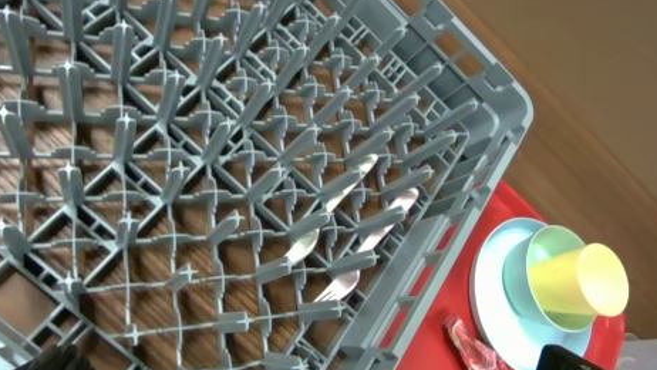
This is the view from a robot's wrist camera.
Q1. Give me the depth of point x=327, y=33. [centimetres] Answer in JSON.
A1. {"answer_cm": 48.7}

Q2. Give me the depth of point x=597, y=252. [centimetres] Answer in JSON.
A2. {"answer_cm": 48.7}

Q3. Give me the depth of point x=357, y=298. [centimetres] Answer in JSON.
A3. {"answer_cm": 44.5}

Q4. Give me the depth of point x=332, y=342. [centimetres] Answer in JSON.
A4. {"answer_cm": 42.5}

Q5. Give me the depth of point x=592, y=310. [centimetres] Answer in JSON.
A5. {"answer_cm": 46.8}

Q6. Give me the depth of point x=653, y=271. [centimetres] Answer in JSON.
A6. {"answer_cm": 66.2}

